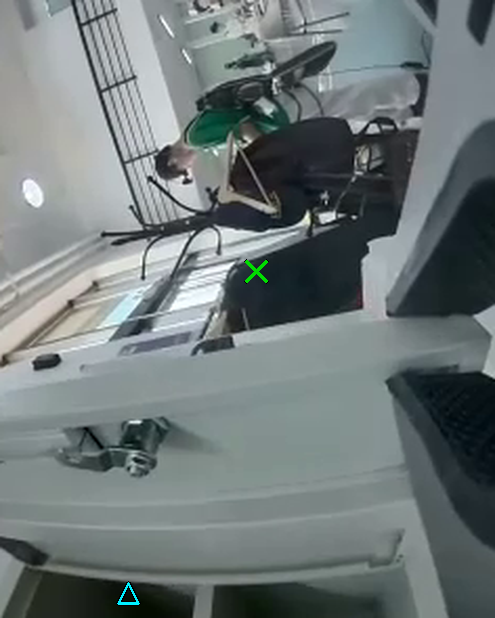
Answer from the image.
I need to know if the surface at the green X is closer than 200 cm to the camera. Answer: Yes
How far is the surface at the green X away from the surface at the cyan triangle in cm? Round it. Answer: 99
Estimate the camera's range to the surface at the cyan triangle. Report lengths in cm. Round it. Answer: 37
